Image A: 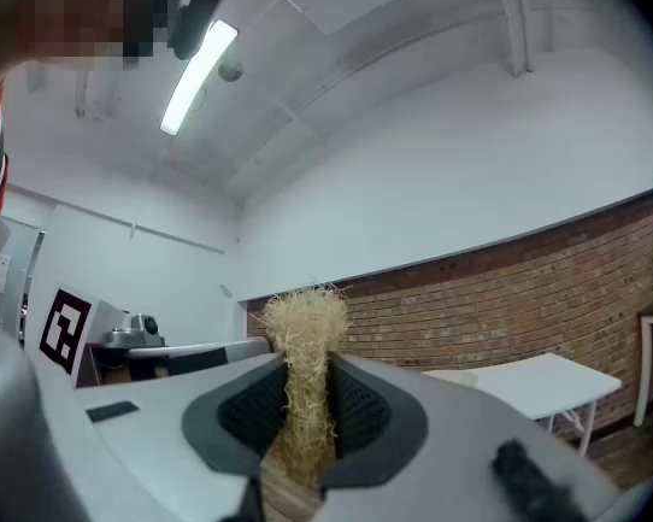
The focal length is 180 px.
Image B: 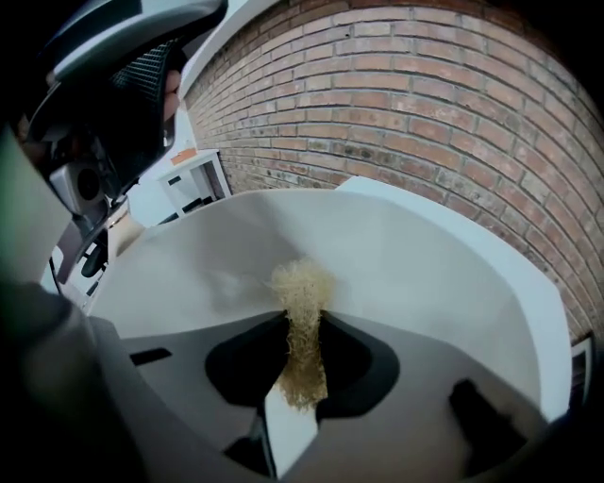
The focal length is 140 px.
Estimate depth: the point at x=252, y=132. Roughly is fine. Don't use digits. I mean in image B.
Two feet
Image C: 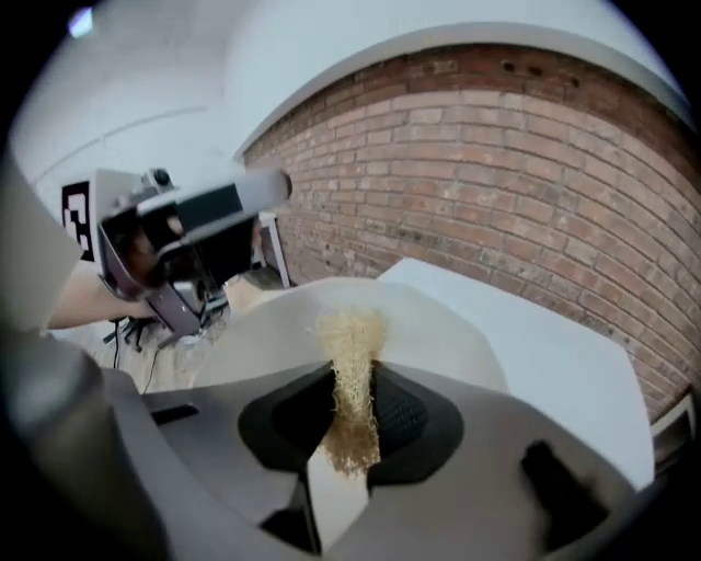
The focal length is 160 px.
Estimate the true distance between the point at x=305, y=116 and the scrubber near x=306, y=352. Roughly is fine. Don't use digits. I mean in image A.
Eight feet
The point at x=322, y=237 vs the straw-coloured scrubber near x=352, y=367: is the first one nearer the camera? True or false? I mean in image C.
False
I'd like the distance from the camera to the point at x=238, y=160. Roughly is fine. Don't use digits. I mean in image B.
Three feet
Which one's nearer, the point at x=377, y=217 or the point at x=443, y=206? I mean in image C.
The point at x=443, y=206
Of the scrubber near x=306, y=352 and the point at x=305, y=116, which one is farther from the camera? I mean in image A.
The point at x=305, y=116
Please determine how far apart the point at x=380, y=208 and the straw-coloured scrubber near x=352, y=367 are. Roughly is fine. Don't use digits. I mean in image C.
Two feet
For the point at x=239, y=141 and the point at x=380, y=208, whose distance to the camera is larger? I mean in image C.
The point at x=239, y=141
